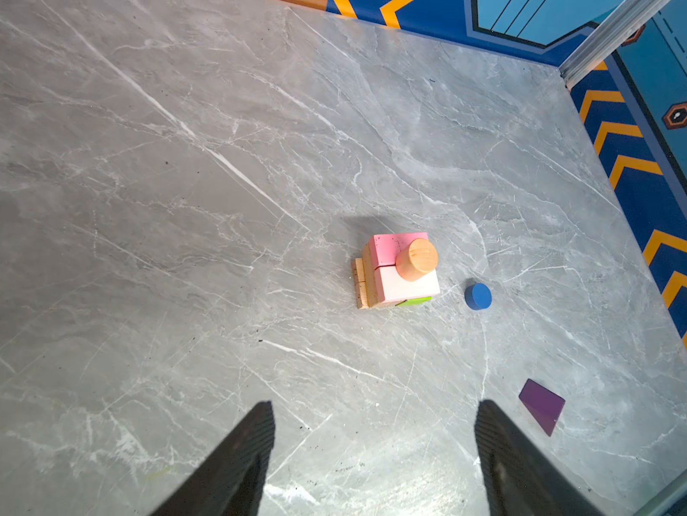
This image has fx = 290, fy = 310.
Input: What's the actual width across the tan cylinder at 416,262?
Output: 3.9 cm.
Input: Is the tan cylinder at 416,262 farther from the camera than the purple peaked block at 542,402, or is it the other way around?
Output: The purple peaked block.
Input: In the actual world, the purple peaked block at 542,402 is how far from the tan cylinder at 416,262?
Output: 24.1 cm.
